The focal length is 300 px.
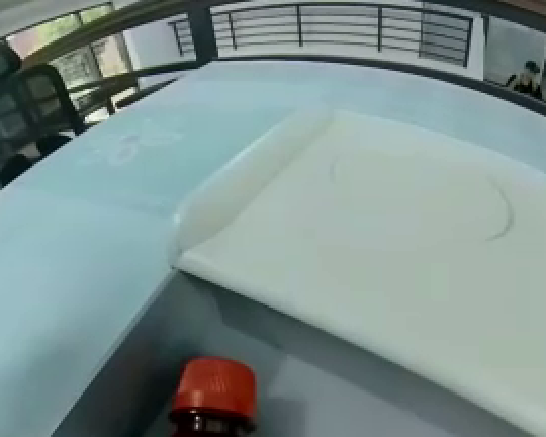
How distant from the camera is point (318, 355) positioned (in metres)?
0.133

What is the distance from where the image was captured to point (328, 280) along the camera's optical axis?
101 millimetres

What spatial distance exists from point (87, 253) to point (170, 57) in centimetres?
543.9

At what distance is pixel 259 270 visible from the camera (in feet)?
0.346

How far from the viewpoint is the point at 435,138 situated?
0.578 ft

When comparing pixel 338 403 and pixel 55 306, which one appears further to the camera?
pixel 55 306

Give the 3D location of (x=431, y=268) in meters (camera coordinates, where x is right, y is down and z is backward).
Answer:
(0.055, 0.014, -0.105)

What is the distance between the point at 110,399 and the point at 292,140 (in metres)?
0.146

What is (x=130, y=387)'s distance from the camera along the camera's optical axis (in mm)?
95

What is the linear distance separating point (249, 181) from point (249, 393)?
0.287 feet

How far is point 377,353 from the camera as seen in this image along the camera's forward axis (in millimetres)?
84

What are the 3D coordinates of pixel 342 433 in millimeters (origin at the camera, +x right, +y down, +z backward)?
(36, 91, -114)

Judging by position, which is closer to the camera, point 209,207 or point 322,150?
point 209,207

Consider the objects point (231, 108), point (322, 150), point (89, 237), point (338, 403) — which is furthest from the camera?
point (231, 108)

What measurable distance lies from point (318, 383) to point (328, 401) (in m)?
0.010

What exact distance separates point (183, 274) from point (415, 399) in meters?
0.112

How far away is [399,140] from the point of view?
0.172m

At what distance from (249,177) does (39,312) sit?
18.4 centimetres

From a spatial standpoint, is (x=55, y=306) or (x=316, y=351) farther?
(x=55, y=306)

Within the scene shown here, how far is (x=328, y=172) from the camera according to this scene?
0.148 metres

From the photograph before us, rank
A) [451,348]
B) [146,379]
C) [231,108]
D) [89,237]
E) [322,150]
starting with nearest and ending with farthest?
1. [451,348]
2. [146,379]
3. [322,150]
4. [89,237]
5. [231,108]

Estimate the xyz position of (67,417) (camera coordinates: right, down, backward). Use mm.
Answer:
(-66, 61, -69)

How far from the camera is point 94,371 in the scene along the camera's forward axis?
3.21 inches
